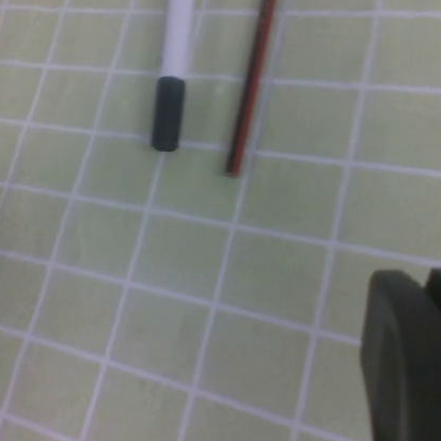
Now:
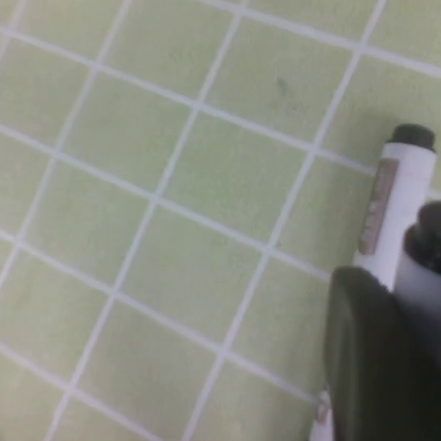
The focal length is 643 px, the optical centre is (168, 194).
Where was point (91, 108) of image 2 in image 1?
out of view
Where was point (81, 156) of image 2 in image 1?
[12, 6]
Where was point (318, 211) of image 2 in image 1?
out of view
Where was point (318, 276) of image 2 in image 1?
[150, 13]
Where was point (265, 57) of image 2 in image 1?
out of view
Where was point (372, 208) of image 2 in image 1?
out of view
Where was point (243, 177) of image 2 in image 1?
out of view
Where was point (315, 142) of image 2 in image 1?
out of view
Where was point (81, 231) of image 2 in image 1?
[15, 44]
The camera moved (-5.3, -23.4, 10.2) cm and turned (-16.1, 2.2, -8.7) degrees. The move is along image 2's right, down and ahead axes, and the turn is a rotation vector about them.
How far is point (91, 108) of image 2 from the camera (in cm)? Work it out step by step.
Match in image 1: out of view, so can't triangulate
Estimated depth: about 26.8 cm
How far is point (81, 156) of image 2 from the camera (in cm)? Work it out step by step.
Match in image 1: (12, 6)
Lens distortion: small
Corrected for the turn = (12, 6) rotated by (16.1, -2.2, 8.7) degrees = (11, -245)
Disparity in y = -245 - 156 = -401 px
Pixels from centre = -245 - 194 = -439 px
Depth = (focal length * move down - pixels from centre * move ahead) / disparity = (643 * (-23.4) - (-439) * 10.2) / (-401) = (-15046.2 - (-4477.8)) / (-401) = -10568.4 / (-401) = 26.4 cm
